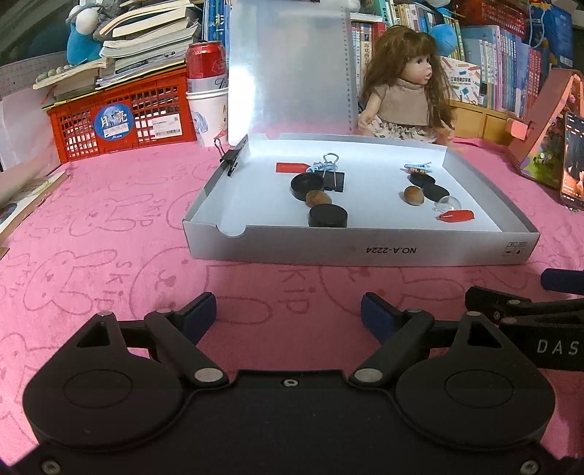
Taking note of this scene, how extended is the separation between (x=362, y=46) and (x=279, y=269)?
470mm

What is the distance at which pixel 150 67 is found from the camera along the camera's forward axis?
0.38m

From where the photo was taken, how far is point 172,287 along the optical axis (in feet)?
0.59

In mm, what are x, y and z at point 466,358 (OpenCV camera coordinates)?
(48, 35, 57)

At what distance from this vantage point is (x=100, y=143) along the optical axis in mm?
468

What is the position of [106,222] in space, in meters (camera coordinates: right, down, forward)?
(-0.200, -0.008, 0.248)

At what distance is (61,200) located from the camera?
302mm

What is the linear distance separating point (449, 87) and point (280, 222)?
1.691 ft

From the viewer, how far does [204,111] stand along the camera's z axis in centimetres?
40.2

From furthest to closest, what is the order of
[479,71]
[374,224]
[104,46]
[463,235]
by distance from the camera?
[479,71] → [104,46] → [374,224] → [463,235]

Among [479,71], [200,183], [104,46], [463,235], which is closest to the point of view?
[463,235]

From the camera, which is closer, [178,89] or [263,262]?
[263,262]

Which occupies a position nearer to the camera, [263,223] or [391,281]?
[391,281]

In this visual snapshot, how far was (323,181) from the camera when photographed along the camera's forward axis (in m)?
0.28

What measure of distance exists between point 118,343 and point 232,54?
47.0 cm

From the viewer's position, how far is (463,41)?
1.445 ft

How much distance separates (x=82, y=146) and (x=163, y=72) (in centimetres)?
27.1

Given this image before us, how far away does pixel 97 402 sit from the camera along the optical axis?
0.04 meters

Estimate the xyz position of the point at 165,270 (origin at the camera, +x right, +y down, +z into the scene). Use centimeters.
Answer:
(-9.6, 3.1, 19.3)

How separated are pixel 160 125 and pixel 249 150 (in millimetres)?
232

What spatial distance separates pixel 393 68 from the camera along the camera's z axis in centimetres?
37.7

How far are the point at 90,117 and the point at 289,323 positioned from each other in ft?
1.94

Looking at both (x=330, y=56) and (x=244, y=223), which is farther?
(x=330, y=56)
